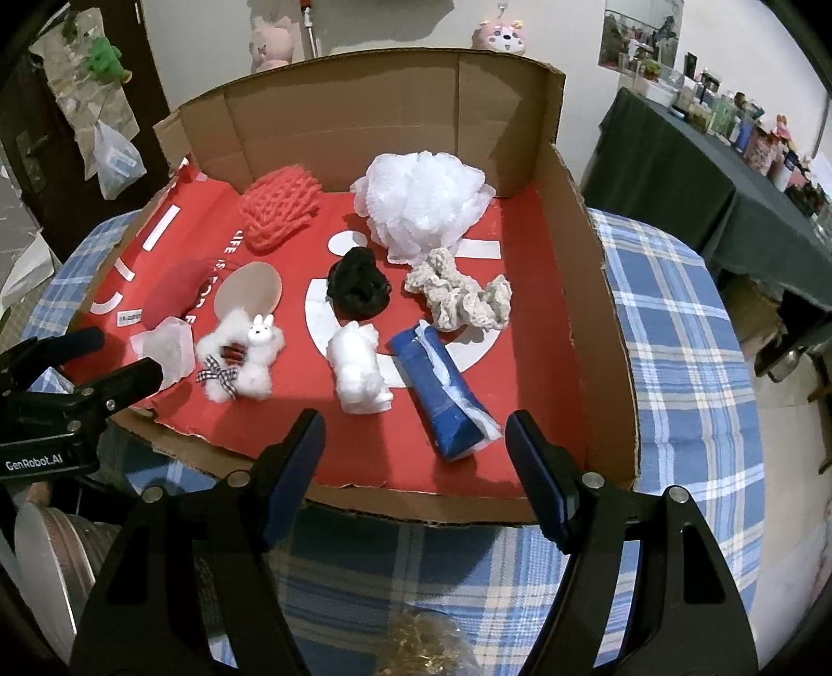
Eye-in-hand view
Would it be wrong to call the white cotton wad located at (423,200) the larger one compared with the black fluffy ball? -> no
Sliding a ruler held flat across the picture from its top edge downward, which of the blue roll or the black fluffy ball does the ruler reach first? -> the black fluffy ball
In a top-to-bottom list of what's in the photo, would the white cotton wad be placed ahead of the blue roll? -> yes
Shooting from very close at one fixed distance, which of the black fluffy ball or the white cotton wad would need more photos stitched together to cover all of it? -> the white cotton wad
